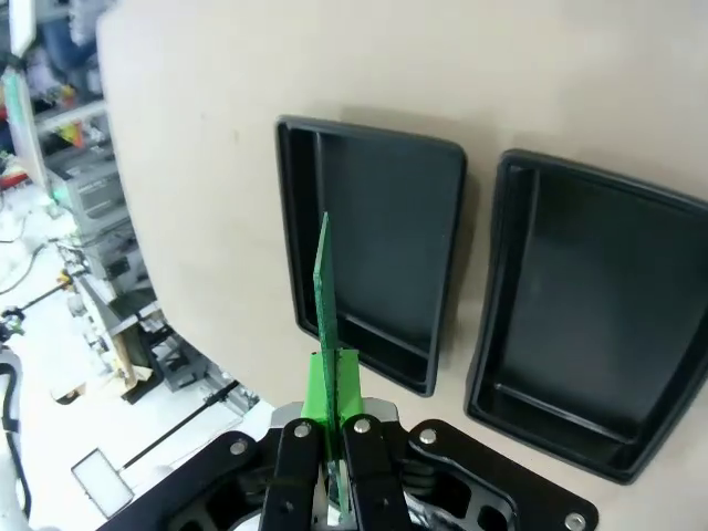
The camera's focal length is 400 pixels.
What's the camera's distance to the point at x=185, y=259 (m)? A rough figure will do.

0.53 m

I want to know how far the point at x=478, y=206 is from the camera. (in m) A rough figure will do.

0.23 m

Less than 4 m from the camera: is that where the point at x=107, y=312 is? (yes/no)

yes

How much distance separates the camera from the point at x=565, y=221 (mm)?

194 mm

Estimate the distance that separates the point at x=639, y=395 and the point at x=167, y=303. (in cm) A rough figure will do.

72 cm

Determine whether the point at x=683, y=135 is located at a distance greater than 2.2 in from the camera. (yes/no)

yes

